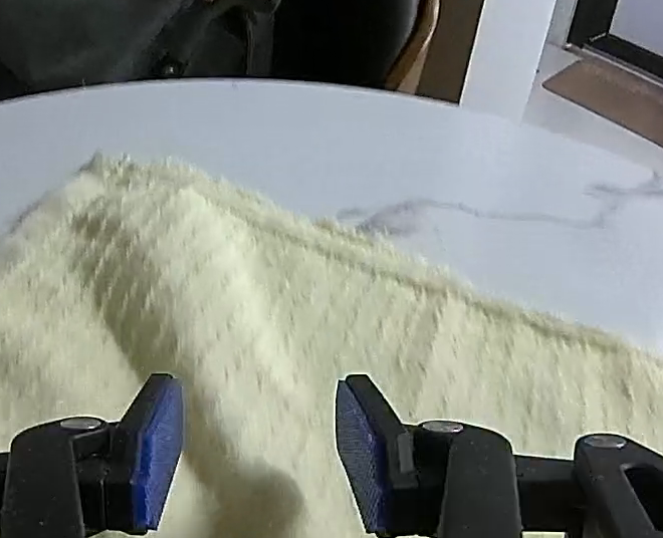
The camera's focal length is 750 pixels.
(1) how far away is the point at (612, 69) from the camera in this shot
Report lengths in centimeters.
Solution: 234.0 cm
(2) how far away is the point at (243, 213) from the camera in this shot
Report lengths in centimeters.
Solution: 26.7 cm
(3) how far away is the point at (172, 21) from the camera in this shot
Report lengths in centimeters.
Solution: 58.2 cm
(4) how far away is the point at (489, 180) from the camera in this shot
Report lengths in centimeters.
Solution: 31.3 cm
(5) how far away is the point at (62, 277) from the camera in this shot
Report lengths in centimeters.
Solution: 22.7 cm
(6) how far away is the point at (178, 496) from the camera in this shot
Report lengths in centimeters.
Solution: 17.4 cm
